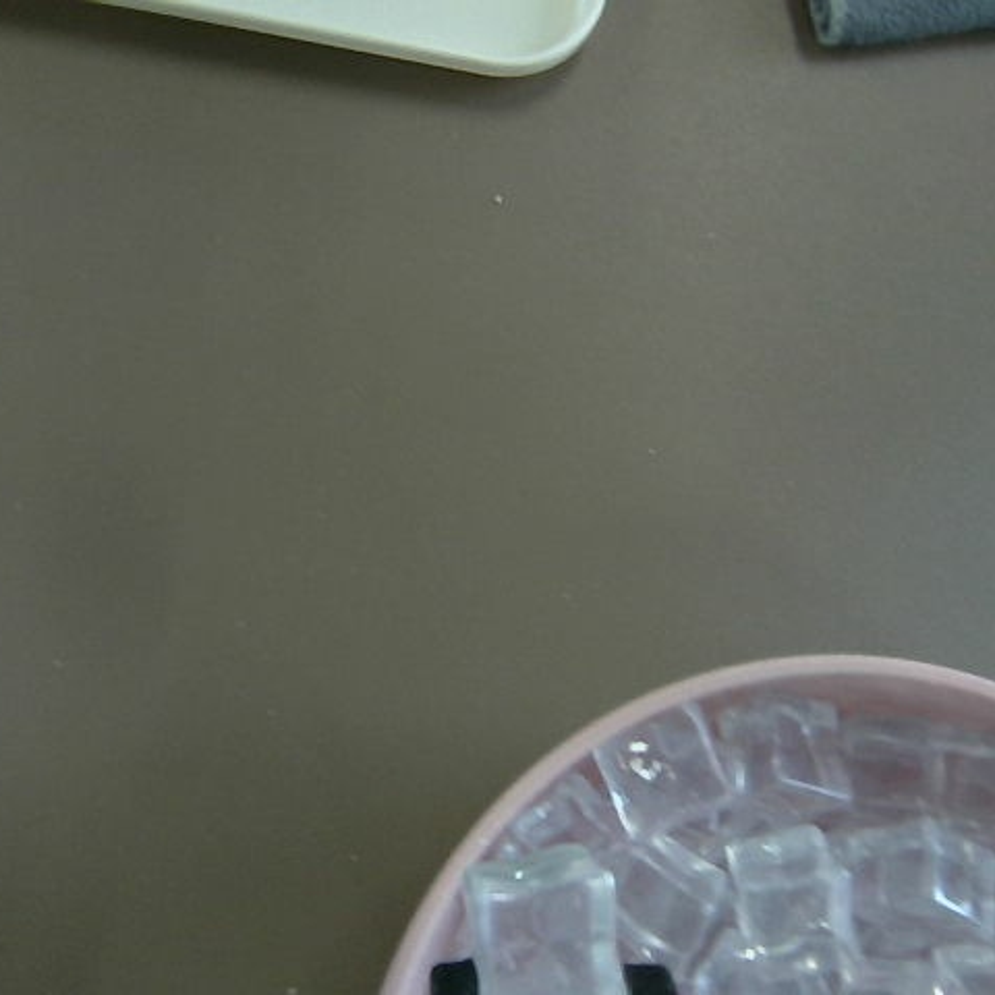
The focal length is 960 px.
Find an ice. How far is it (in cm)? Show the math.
Location: (542, 906)
Endpoints: (474, 933), (614, 917)
Size in the image = √((614 − 474)² + (933 − 917)²) = 141 px
Physical size ≈ 2.4 cm
Distance from the camera = focal length × physical size ÷ size in the image = 960 × 2.4 ÷ 141 = 16.3 cm
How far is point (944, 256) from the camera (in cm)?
32.6
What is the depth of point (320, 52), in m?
0.338
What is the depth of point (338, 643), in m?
0.300
